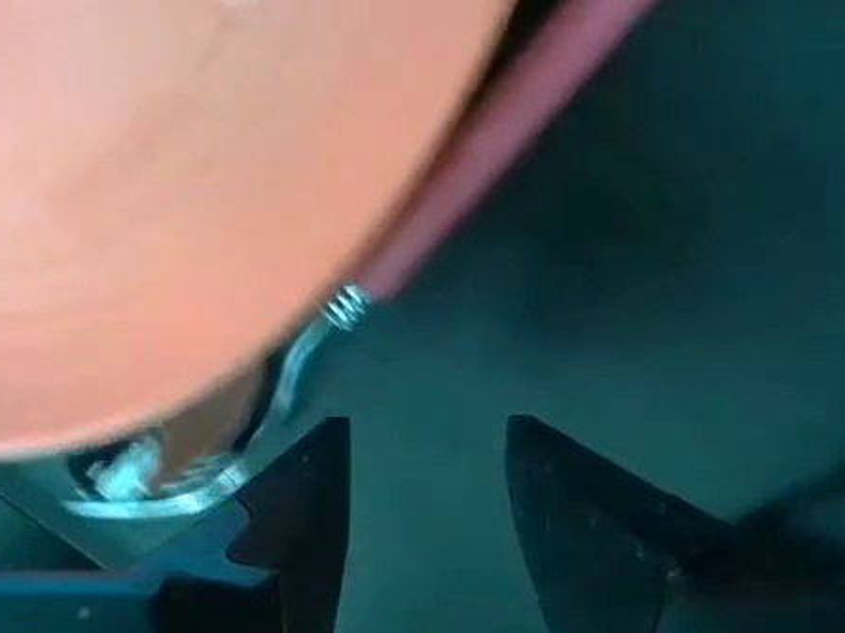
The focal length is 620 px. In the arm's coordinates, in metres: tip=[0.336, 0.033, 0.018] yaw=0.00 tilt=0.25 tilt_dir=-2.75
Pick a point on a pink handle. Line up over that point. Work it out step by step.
Pink handle: at (580, 36)
Spot straight below the gripper: (451, 383)
Offset right in the picture ≈ 0.017 m
Offset up in the picture ≈ 0.067 m
Picture right, in the arm's axes = (cos(yaw), sin(yaw)) = (cos(0.00), sin(0.00)) = (1.000, 0.000)
Picture up, in the arm's axes = (-sin(yaw), cos(yaw)) = (0.000, 1.000)
Move = offset right × picture right + offset up × picture up = 0.017 × (1.000, 0.000) + 0.067 × (0.000, 1.000) = (0.017, 0.067) m
New position = tip + move = (0.336, 0.033) + (0.017, 0.067) = (0.353, 0.100) m
Length of the move = √(0.017² + 0.067²) = 0.069 m
Lined up before moving (within 0.02 m)? 0.069 ≥ 0.02, so no
